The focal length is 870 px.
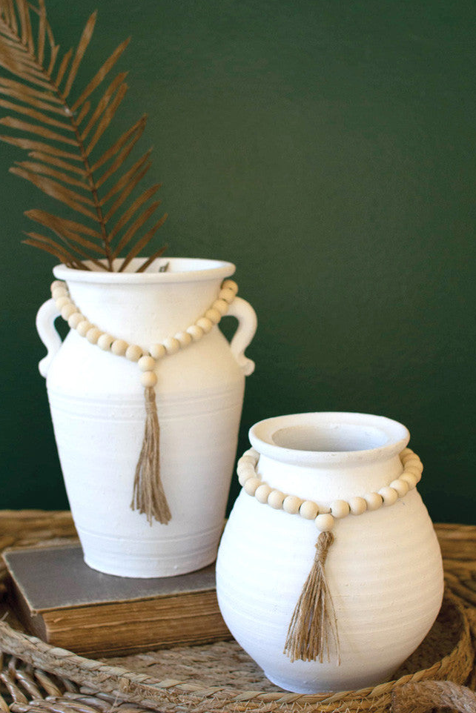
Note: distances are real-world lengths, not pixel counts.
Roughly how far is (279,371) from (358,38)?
0.54m

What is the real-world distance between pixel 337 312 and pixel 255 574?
0.73 meters

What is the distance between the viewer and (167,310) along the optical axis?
0.96 m

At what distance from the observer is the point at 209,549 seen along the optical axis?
3.42 ft

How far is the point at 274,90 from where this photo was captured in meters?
1.36

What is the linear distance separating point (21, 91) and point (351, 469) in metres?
0.54

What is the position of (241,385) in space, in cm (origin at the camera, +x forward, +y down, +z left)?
(103, 3, 0)

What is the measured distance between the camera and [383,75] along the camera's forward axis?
135 cm

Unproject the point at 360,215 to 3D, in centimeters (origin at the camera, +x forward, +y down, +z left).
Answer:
(139, -23, -20)

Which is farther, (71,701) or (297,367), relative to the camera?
(297,367)

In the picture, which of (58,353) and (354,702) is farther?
(58,353)

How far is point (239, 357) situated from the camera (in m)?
1.04

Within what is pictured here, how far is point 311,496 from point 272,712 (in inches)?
7.6

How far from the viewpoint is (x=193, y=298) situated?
978 mm

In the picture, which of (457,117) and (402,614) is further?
(457,117)

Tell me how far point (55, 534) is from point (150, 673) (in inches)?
16.5

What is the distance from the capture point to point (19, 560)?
105cm

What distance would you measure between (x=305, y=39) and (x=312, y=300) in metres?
0.40

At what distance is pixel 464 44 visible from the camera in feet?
4.37

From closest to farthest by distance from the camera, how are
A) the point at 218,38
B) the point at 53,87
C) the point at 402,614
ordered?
the point at 402,614, the point at 53,87, the point at 218,38

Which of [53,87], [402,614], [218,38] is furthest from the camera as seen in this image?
[218,38]

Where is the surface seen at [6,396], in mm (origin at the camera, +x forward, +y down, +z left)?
(1459, 66, 388)

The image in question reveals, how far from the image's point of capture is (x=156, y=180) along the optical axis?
4.57 feet
